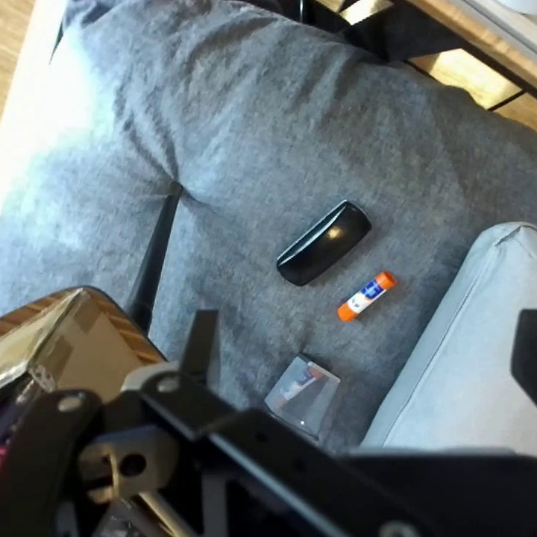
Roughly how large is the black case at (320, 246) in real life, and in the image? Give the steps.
Physical size ≈ 15.5 cm
Edge pixels: (284, 279), (362, 211)
Size in the image = √((362 - 284)² + (279 - 211)²) = 103 px
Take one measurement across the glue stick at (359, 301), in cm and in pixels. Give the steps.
Physical size ≈ 10.7 cm
Edge pixels: (340, 318), (392, 274)
Size in the image = √((392 - 340)² + (318 - 274)²) = 68 px
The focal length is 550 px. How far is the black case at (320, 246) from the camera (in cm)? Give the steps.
Depth = focal length · physical size / size in the image = 550 · 15.5 / 103 = 82.8 cm
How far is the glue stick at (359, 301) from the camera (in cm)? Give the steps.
Depth = focal length · physical size / size in the image = 550 · 10.7 / 68 = 86.5 cm
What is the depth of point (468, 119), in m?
0.921
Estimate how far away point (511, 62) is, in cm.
57.4
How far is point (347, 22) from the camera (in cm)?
102.5
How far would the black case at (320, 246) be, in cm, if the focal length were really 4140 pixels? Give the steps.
Depth = focal length · physical size / size in the image = 4140 · 15.5 / 103 = 623.0 cm
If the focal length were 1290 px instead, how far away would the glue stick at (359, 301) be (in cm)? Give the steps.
Depth = focal length · physical size / size in the image = 1290 · 10.7 / 68 = 203.0 cm
